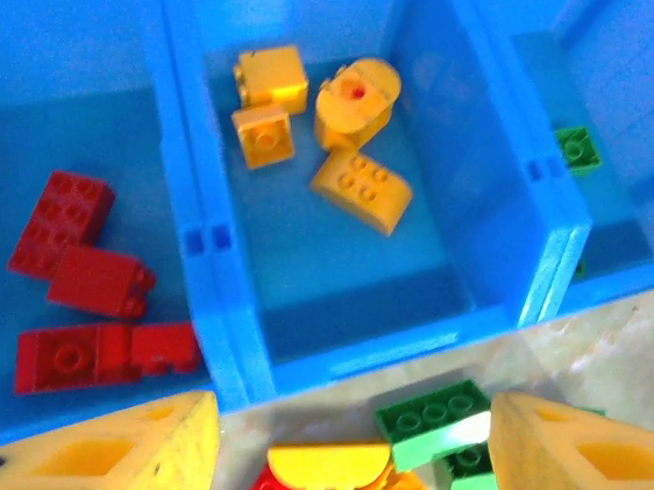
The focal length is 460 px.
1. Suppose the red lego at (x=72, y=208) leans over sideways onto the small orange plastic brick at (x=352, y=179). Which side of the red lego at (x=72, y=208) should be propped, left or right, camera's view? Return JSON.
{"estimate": "right"}
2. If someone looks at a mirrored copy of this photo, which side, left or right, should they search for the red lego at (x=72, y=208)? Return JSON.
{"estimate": "right"}
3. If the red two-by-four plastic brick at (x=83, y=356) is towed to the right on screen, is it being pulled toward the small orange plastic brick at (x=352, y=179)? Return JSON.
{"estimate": "yes"}
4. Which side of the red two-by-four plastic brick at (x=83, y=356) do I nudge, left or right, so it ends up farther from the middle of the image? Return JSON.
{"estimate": "right"}
